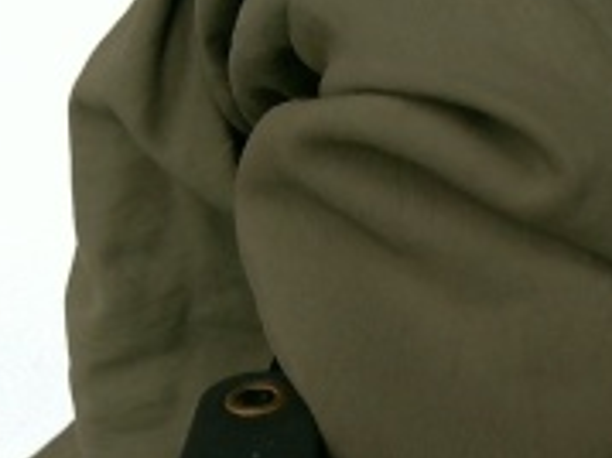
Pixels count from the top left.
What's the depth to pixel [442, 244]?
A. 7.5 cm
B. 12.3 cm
A. 7.5 cm
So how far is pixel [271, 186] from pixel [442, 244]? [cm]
2.1 cm.
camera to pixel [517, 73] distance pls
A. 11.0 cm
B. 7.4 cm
B. 7.4 cm
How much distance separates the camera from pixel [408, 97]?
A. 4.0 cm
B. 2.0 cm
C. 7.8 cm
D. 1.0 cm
C. 7.8 cm
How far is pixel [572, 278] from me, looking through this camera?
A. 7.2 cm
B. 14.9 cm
A. 7.2 cm
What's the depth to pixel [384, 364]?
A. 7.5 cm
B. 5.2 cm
A. 7.5 cm
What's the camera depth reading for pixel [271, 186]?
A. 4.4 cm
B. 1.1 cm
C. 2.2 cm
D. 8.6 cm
D. 8.6 cm
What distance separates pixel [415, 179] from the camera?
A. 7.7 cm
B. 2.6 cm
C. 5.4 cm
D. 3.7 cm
A. 7.7 cm
